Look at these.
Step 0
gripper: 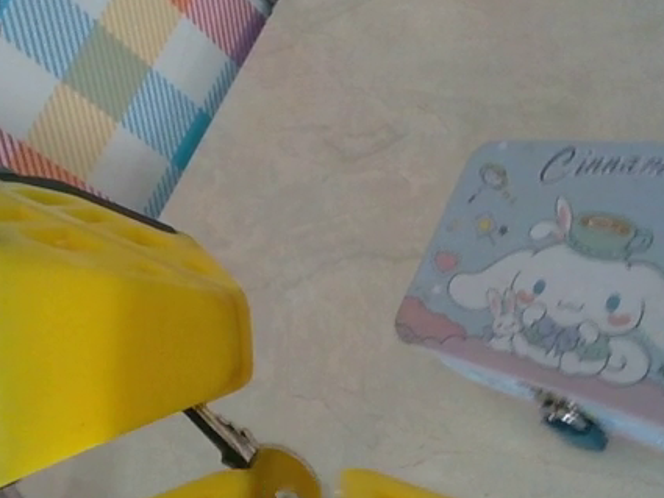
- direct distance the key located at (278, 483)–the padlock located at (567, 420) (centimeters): 24.9
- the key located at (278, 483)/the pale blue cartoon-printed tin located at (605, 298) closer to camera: key
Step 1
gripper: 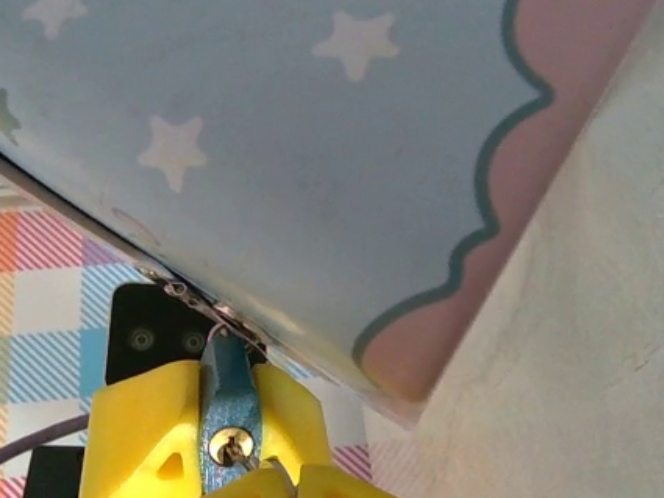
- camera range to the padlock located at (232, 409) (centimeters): 10.9
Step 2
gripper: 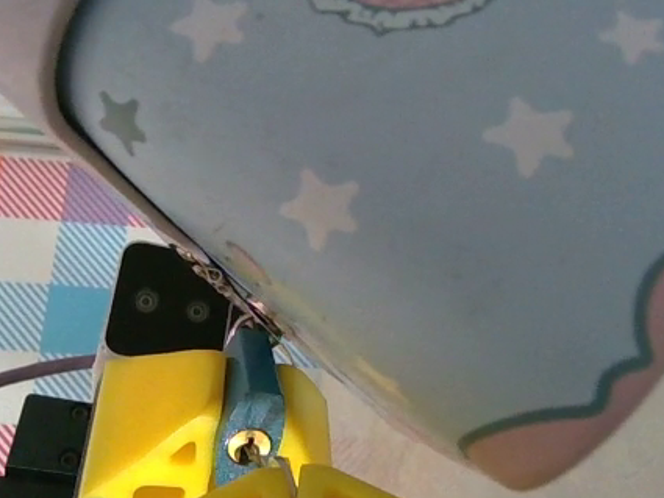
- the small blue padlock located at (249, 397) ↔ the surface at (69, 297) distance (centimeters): 72.3
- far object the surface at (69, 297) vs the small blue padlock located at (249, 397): surface at (69, 297)
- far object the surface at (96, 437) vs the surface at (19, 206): surface at (19, 206)
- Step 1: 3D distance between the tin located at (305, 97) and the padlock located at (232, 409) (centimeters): 7.3
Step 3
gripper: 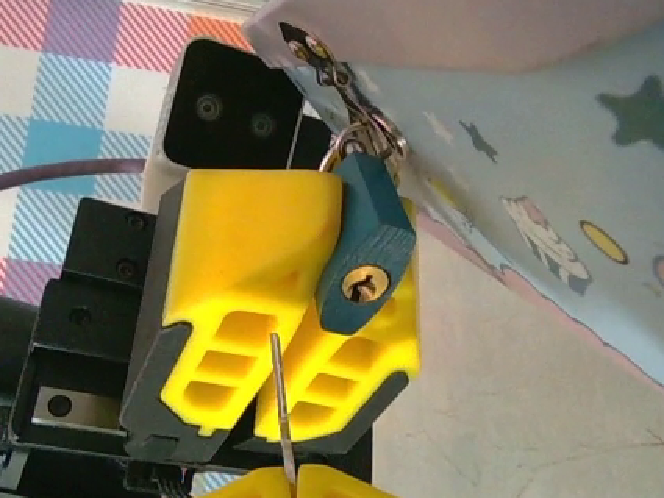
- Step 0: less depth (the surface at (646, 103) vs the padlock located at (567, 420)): padlock located at (567, 420)
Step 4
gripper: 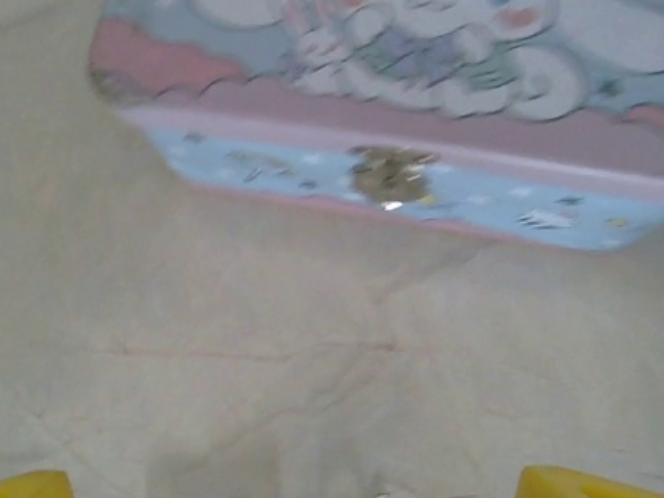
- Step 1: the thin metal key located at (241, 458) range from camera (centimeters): 11.1
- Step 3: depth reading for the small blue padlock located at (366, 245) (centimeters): 10.4
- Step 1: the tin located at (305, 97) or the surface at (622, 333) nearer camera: tin located at (305, 97)
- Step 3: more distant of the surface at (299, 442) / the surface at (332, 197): surface at (299, 442)
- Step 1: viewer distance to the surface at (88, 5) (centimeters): 5.6
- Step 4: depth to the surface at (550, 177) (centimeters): 16.0
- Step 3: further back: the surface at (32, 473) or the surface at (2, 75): surface at (2, 75)
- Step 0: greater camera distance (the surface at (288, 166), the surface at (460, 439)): surface at (288, 166)
